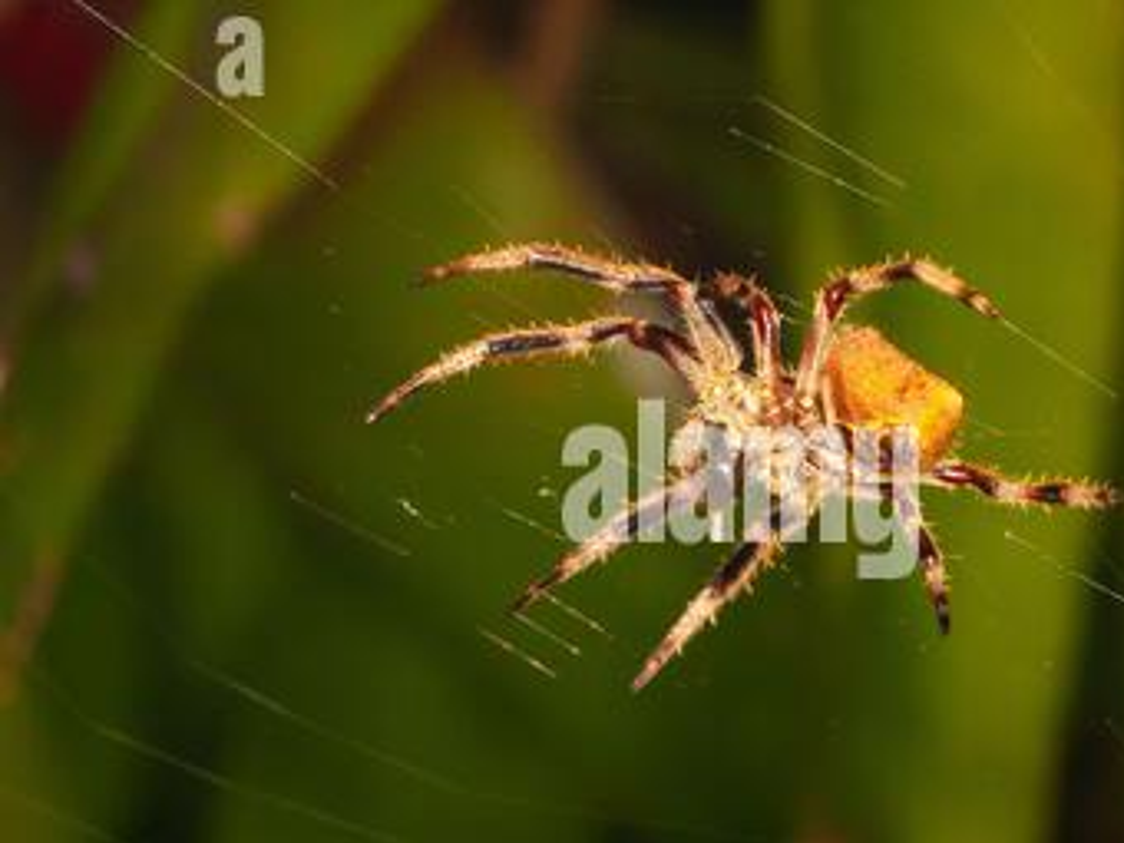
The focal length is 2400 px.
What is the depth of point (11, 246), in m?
0.167
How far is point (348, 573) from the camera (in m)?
0.156
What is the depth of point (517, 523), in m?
0.156
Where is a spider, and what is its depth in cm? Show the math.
Position in the image: (758, 401)
Opposite edges: (428, 282), (1115, 494)
Span in the image = √((1115 - 428)² + (494 - 282)²) = 719 px
Physical span ≈ 4.6 cm
Distance from the camera = focal length · physical span / span in the image = 2400 · 4.6 / 719 = 15.4 cm
